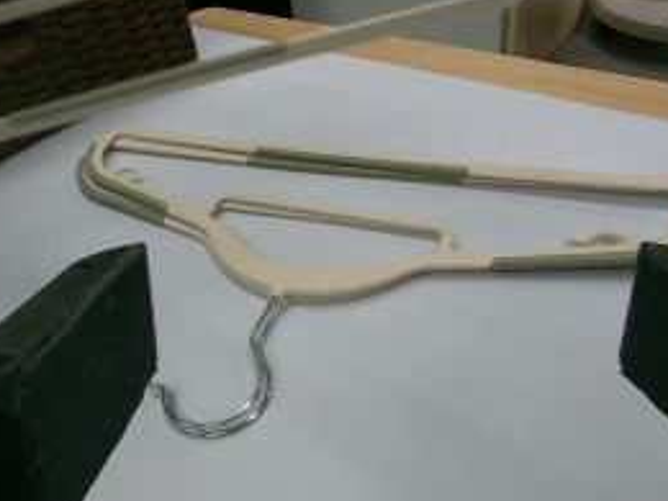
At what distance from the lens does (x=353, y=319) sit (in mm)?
278

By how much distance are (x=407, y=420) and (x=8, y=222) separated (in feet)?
0.99

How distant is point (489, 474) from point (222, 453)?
107 mm

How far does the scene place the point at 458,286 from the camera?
0.29 metres

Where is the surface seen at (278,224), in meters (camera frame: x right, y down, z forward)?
(-0.034, -0.016, 0.342)

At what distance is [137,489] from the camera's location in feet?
0.75

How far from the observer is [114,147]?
430 millimetres

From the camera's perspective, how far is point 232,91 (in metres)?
0.48

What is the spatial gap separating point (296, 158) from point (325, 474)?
0.733 ft

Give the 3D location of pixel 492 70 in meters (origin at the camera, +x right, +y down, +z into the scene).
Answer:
(0.142, -0.162, 0.496)

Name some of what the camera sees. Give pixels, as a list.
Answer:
- flat hanger (360, 273)

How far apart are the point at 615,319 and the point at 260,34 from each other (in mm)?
486

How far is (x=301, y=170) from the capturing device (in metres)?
0.38

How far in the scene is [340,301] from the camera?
288mm

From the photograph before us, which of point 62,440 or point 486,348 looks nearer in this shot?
point 62,440

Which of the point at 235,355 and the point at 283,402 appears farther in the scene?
the point at 235,355

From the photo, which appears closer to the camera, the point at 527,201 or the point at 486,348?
the point at 486,348

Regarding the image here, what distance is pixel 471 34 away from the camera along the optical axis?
1.52 metres
